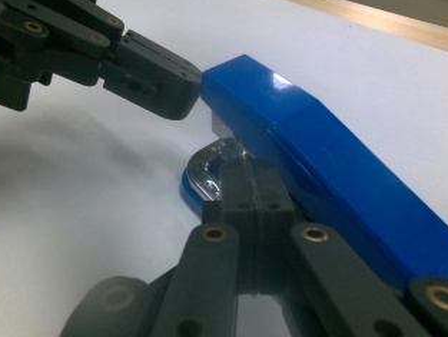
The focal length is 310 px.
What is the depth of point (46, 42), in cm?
10.7
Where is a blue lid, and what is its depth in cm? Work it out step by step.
Position in the image: (335, 165)
Edges: (313, 214), (372, 153)
Size in the image = √((372 − 313)² + (214 − 153)²) = 85 px
True size ≈ 2.7 cm
Depth = focal length × true size / size in the image = 310 × 2.7 / 85 = 9.8 cm
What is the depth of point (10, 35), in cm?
9.9
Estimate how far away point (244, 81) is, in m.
0.11
